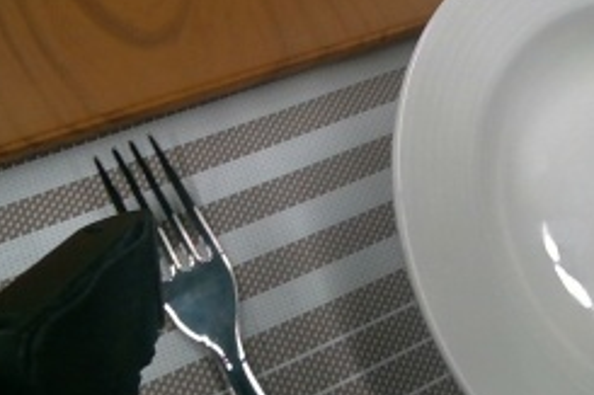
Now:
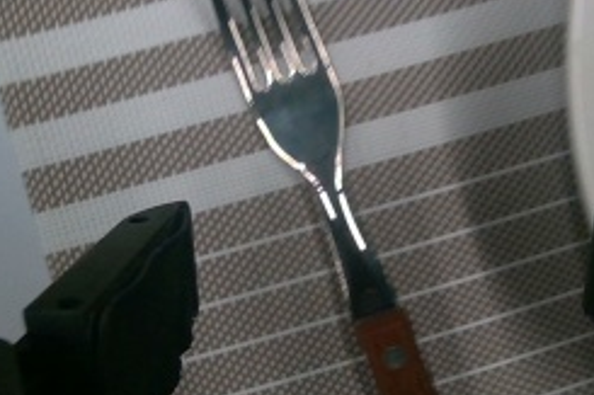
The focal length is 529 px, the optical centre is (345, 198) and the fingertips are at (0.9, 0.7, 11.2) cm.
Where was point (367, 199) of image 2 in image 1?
[266, 361]
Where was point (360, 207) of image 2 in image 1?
[261, 369]
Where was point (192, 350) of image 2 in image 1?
out of view
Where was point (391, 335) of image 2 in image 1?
out of view
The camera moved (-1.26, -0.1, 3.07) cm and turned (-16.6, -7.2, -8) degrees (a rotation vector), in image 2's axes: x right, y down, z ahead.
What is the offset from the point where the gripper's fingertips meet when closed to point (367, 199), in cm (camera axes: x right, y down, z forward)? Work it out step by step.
Match in image 1: (266, 361)
Lens distortion: small
Without the rotation = (266, 361) rotated by (16.6, 7.2, 8) degrees = (325, 195)
Shift in x = 325 - 367 = -42 px
Pixels from centre = 325 - 345 = -20 px
Depth = (focal length * move right - pixels from centre * move ahead) / shift = (529 * (-1.26) - (-20) * 3.07) / (-42) = (-666.54 - (-61.4)) / (-42) = -605.14 / (-42) = 14.4 cm
Right of the camera = (x - centre x) * depth / focal length = (367 - 345) * 14.4 / 529 = 0.6 cm
Down from the camera = (y - centre y) * depth / focal length = (199 - 198) * 14.4 / 529 = 0.0 cm
From the fingertips = (right, down, depth) - fingertips = (0.6, 0.0, 14.4) - (0.9, 0.7, 11.2) = (-0.3, -0.7, 3.2) cm
Between the fingers? no
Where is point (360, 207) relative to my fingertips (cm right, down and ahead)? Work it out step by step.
Match in image 1: (261, 369)
Lens distortion: small
Without the rotation = (261, 369) rotated by (16.6, 7.2, 8) degrees = (319, 201)
Shift in x = 319 - 360 = -41 px
Pixels from centre = 319 - 345 = -26 px
Depth = (focal length * move right - pixels from centre * move ahead) / shift = (529 * (-1.26) - (-26) * 3.07) / (-41) = (-666.54 - (-79.82)) / (-41) = -586.72 / (-41) = 14.3 cm
Right of the camera = (x - centre x) * depth / focal length = (360 - 345) * 14.3 / 529 = 0.4 cm
Down from the camera = (y - centre y) * depth / focal length = (207 - 198) * 14.3 / 529 = 0.2 cm
From the fingertips = (right, down, depth) - fingertips = (0.4, 0.2, 14.3) - (0.9, 0.7, 11.2) = (-0.5, -0.5, 3.1) cm
Between the fingers? no
